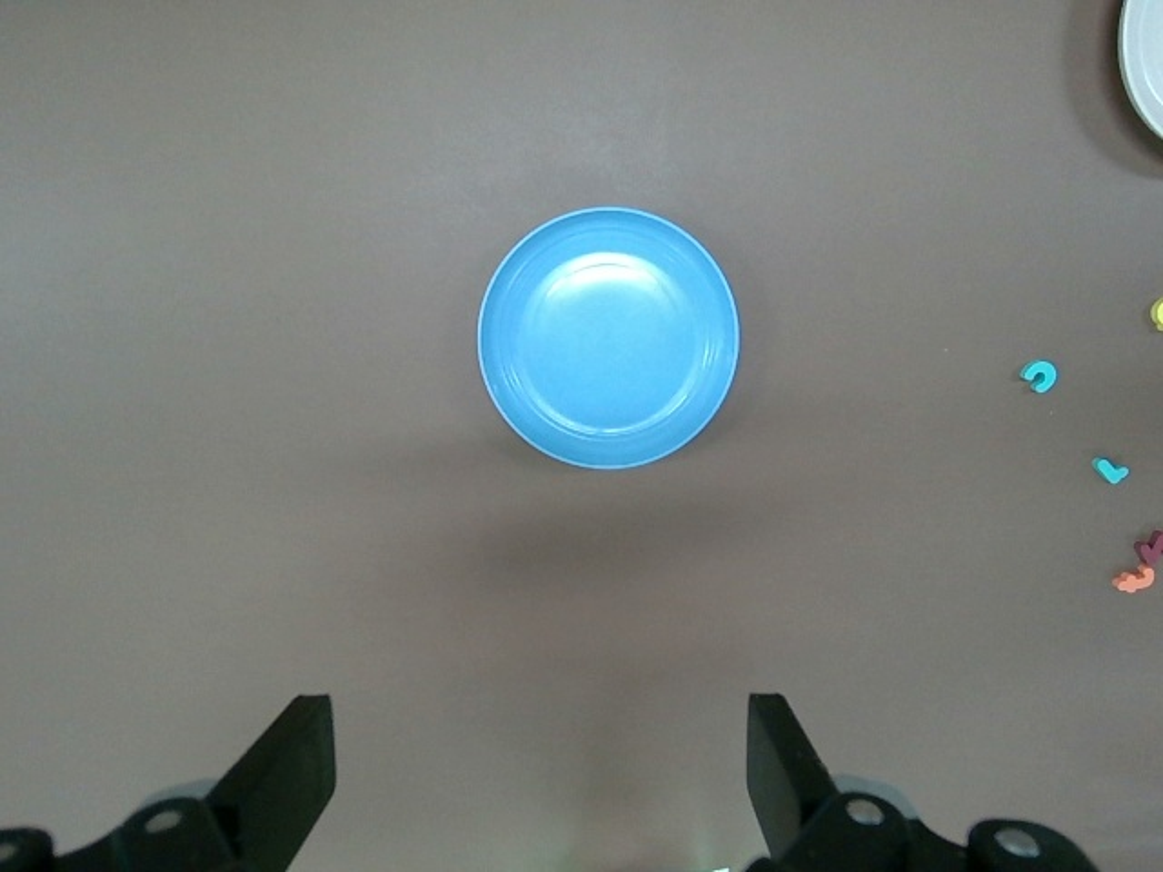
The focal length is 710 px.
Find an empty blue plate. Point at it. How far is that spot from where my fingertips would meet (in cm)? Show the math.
Where the fingertips would meet: at (542, 710), depth ≈ 16.4 cm
Empty blue plate: at (611, 340), depth ≈ 55.2 cm
Ahead = object depth - fingertip depth = 55.2 - 16.4 = 38.8 cm
Right of the fingertips ≈ 2.9 cm
Down from the fingertips ≈ -14.3 cm
Straight-line distance = √(ahead² + right² + down²) = √(38.8² + 2.9² + (-14.3)²) = 41.5 cm
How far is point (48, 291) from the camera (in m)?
0.548
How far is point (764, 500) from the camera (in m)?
0.586
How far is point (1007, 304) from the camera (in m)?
0.550
